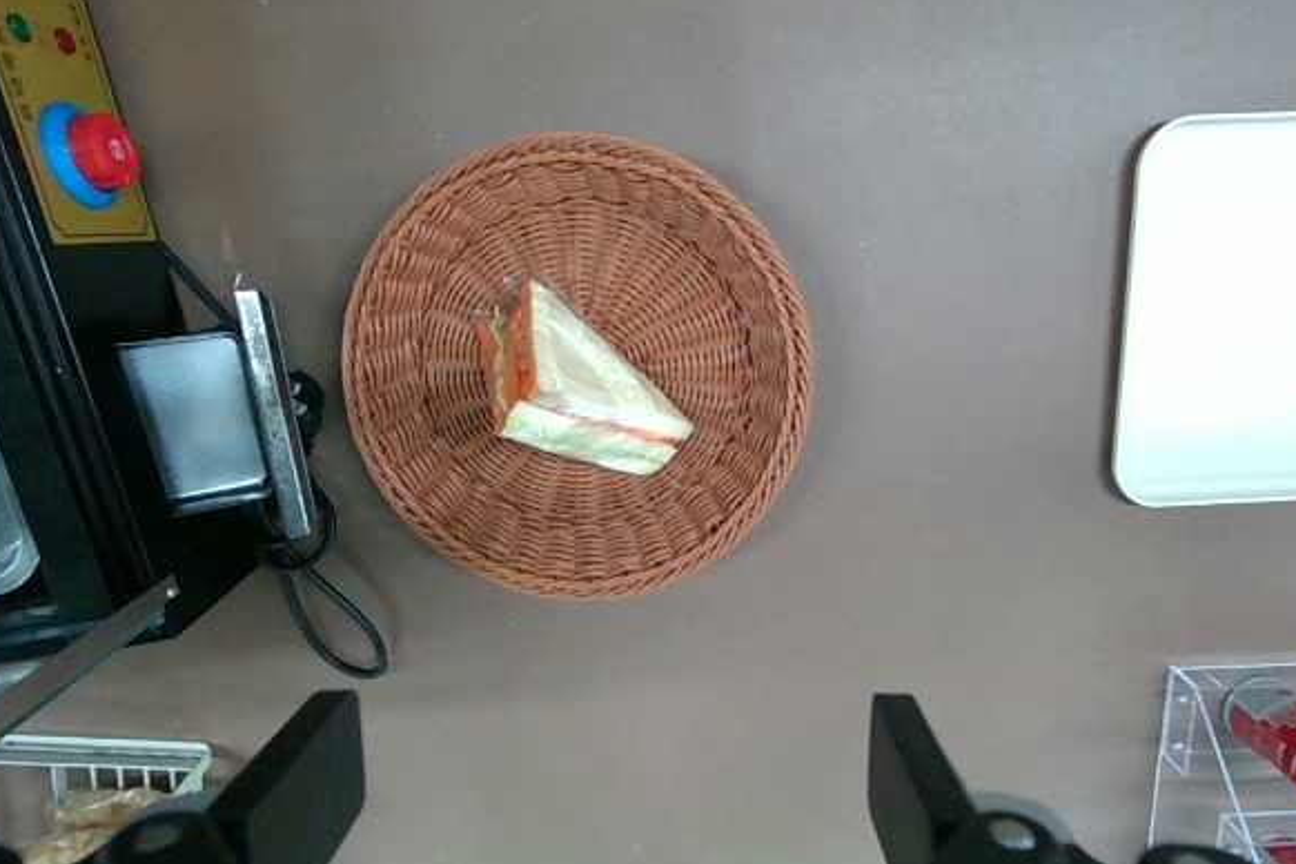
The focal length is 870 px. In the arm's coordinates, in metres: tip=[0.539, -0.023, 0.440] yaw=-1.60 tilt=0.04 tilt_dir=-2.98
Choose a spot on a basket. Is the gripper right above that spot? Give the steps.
Basket: pixel (615, 221)
Where the gripper would land: (660, 376)
Error right in the picture ≈ -0.027 m
Error up in the picture ≈ 0.101 m
Picture right, in the arm's axes = (cos(yaw), sin(yaw)) = (cos(-1.60), sin(-1.60)) = (-0.029, -1.000)
Picture up, in the arm's axes = (-sin(yaw), cos(yaw)) = (1.000, -0.029)
Move = error right * picture right + error up * picture up = -0.027 * (-0.029, -1.000) + 0.101 * (1.000, -0.029) = (0.102, 0.024) m
Goal = tip + move = (0.539, -0.023) + (0.102, 0.024) = (0.641, 0.001) m
Distance to move = sqrt(0.102^2 + 0.024^2) = 0.105 m
Lined up (within 0.02 m)? 0.105 >= 0.02, so no
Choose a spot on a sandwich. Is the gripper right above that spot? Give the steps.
Sandwich: pixel (571, 399)
Where the gripper would land: (660, 376)
Error right in the picture ≈ -0.047 m
Error up in the picture ≈ 0.004 m
Picture right, in the arm's axes = (cos(yaw), sin(yaw)) = (cos(-1.60), sin(-1.60)) = (-0.029, -1.000)
Picture up, in the arm's axes = (-sin(yaw), cos(yaw)) = (1.000, -0.029)
Move = error right * picture right + error up * picture up = -0.047 * (-0.029, -1.000) + 0.004 * (1.000, -0.029) = (0.005, 0.047) m
Goal = tip + move = (0.539, -0.023) + (0.005, 0.047) = (0.544, 0.024) m
Distance to move = sqrt(0.005^2 + 0.047^2) = 0.047 m
Lined up (within 0.02 m)? 0.047 >= 0.02, so no
